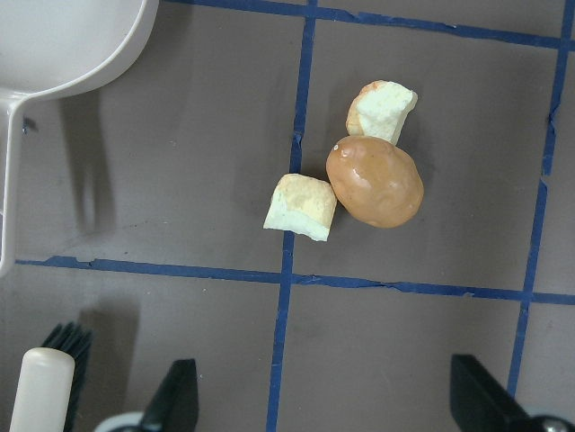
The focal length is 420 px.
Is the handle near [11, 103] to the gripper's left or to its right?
left

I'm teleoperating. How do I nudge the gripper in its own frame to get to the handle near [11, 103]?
0.212 m left, 0.122 m up and 0.151 m forward

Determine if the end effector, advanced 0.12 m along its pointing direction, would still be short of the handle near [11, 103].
yes

